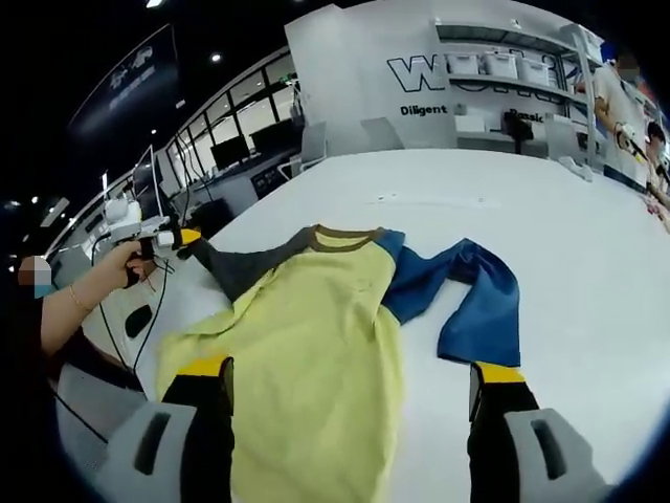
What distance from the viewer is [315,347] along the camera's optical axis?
8.80 inches

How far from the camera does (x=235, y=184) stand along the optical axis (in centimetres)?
199.8

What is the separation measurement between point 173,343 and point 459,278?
44.9cm

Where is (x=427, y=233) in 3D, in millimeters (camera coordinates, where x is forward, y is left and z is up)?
(350, -135, 49)

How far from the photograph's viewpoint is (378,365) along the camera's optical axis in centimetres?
18.5

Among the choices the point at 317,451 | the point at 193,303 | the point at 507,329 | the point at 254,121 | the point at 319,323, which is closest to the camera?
the point at 317,451

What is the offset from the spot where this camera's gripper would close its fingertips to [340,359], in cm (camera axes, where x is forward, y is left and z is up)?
(7.8, 1.8, -4.2)

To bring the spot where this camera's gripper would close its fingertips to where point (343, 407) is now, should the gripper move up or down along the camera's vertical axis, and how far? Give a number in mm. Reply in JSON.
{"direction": "down", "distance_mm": 72}

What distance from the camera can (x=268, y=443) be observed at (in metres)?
0.142

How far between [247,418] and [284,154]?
2.531 meters

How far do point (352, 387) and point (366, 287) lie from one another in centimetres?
11.7

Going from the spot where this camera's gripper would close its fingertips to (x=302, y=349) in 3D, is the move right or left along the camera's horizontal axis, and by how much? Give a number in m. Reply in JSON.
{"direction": "left", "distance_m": 0.061}

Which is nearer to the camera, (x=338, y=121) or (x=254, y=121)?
(x=338, y=121)

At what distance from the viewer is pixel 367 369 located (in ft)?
0.623

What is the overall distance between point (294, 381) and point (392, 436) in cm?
10.9

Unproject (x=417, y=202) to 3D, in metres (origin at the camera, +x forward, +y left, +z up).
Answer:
(0.444, -0.150, 0.128)

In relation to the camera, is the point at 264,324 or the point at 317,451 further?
the point at 264,324

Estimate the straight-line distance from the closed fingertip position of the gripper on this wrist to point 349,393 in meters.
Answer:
0.079

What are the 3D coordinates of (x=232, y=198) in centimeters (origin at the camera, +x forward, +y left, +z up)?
(211.8, 125.4, 70.4)

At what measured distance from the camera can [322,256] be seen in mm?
351

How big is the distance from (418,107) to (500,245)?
246.3 centimetres

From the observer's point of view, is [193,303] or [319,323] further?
[193,303]

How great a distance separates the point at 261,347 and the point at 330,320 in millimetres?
90

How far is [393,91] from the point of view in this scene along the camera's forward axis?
191.1 centimetres

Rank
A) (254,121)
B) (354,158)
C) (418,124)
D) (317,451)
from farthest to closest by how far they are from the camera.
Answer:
(254,121), (418,124), (354,158), (317,451)

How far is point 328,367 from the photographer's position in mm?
201

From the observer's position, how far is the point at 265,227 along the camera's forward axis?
0.527 metres
